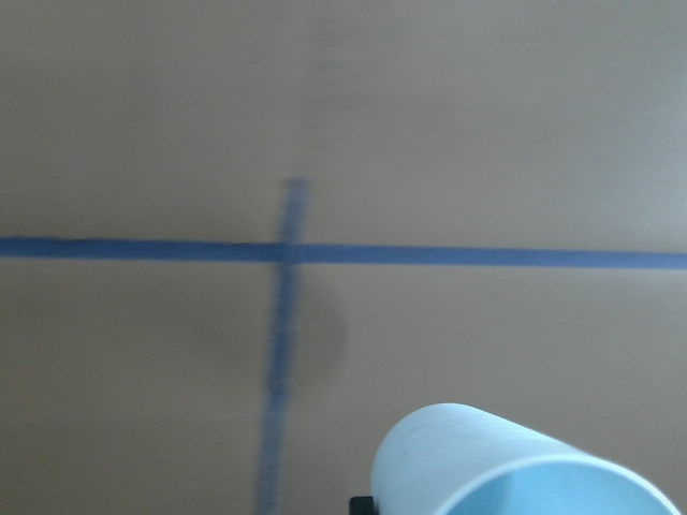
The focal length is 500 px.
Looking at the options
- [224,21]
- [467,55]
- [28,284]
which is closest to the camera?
[28,284]

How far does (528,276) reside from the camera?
11.64 inches

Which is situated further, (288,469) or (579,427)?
(579,427)

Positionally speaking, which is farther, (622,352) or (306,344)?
(622,352)

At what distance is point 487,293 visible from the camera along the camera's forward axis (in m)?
0.290

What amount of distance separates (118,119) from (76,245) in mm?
67

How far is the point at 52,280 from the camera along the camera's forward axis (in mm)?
246

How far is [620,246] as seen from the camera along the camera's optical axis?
1.018 feet

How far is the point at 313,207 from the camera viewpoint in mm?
272

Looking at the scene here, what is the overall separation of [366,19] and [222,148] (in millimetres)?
109

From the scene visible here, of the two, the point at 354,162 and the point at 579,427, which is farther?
the point at 579,427

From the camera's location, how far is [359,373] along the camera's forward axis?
274mm

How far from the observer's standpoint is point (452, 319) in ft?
0.935

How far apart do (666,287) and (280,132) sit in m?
0.257

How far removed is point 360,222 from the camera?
27.7 cm

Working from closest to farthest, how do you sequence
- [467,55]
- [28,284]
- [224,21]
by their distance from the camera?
[28,284]
[224,21]
[467,55]

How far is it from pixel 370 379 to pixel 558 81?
21.1cm

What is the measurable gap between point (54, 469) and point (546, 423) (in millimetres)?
268

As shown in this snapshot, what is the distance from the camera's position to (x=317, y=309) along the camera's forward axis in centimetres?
27.0

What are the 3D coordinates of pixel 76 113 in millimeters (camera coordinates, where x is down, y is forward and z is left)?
(-74, 249, 133)

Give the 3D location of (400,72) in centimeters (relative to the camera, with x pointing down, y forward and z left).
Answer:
(-10.7, 28.3, -3.2)

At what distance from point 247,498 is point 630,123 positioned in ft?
1.035

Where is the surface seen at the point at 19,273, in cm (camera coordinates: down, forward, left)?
(0.6, 24.4, 15.9)
